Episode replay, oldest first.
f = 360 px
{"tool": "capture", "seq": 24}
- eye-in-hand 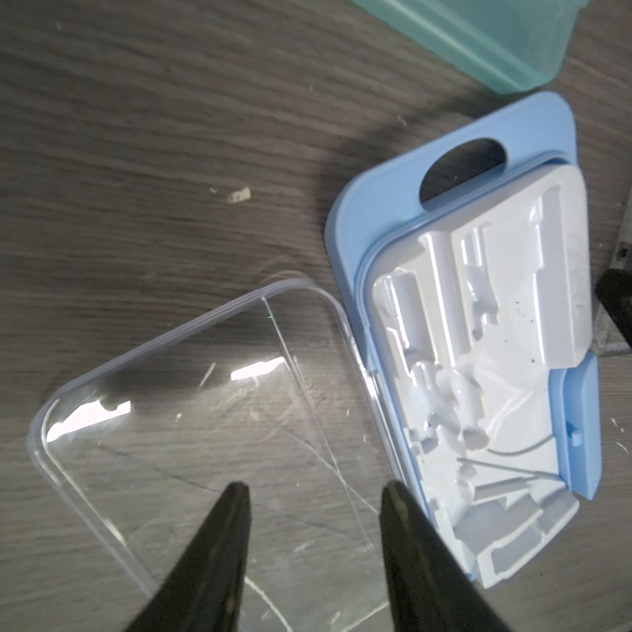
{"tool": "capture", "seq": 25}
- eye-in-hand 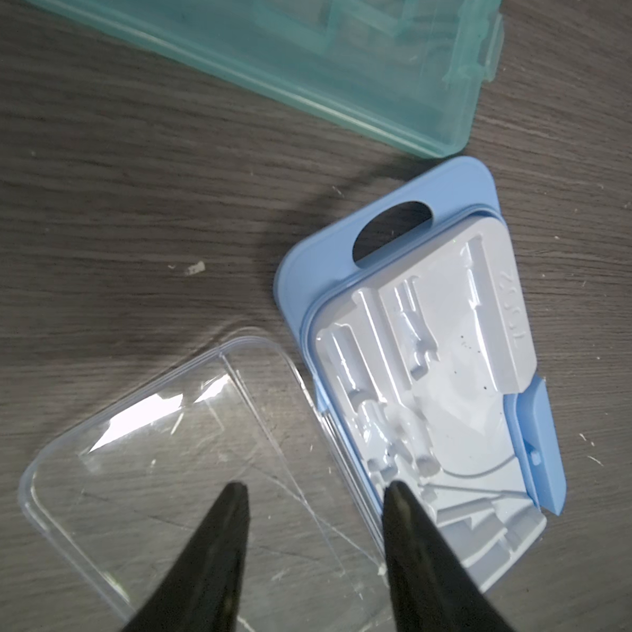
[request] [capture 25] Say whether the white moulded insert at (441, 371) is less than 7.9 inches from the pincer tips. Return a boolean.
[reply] True
